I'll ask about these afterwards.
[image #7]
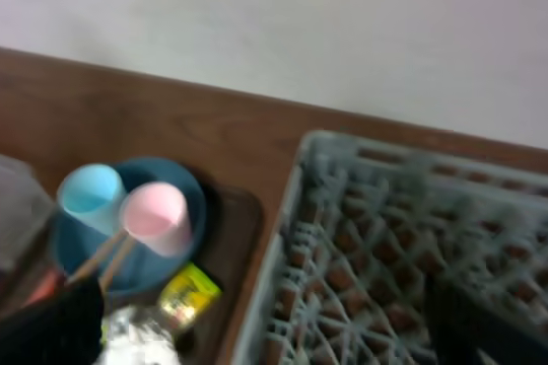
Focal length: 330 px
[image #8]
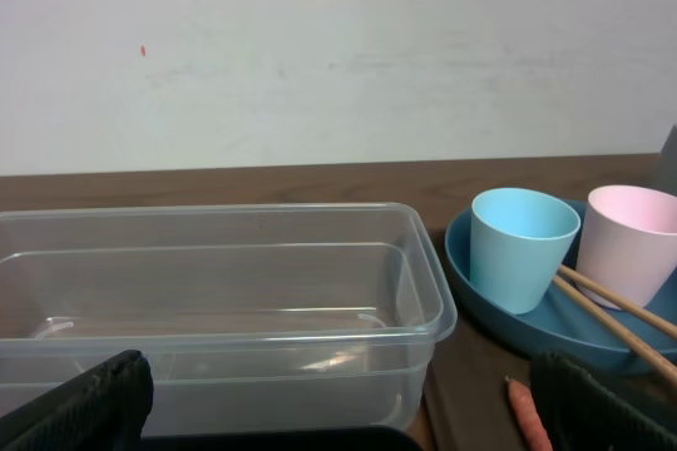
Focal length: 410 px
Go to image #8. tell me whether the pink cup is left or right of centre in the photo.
Right.

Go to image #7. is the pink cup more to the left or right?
Left.

